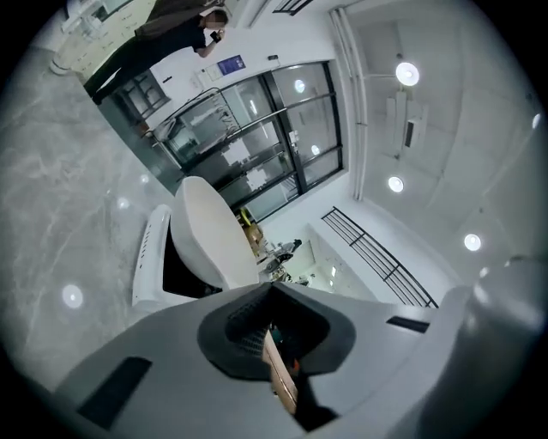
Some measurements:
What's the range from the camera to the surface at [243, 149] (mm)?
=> about 2501 mm
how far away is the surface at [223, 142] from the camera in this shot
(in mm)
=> about 2227 mm
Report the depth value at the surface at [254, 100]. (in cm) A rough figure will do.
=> about 199 cm
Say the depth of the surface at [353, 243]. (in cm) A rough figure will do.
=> about 352 cm
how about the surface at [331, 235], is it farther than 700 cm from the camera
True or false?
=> false
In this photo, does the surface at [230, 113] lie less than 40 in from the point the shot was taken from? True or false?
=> false
